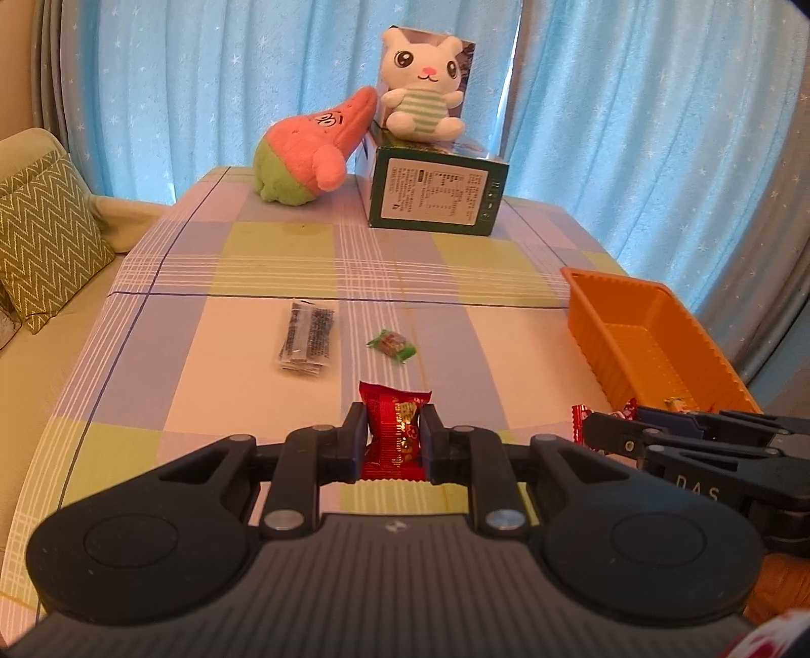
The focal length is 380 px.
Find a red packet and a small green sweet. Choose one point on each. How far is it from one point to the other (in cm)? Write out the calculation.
Red packet: pixel (395, 430), depth ≈ 14.2 cm
Small green sweet: pixel (394, 345), depth ≈ 35.2 cm
Gap in the image plane ≈ 1.9 cm
Depth gap = 35.2 - 14.2 = 21.0 cm
Distance = √(gap in the image plane² + depth gap²) = √(1.9² + 21.0²) = 21.1 cm
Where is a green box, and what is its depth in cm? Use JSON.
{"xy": [437, 195], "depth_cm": 53.7}
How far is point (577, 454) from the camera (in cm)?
8.3
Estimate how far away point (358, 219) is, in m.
0.57
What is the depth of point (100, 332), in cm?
30.9
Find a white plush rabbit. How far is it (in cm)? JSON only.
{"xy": [422, 91], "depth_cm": 46.4}
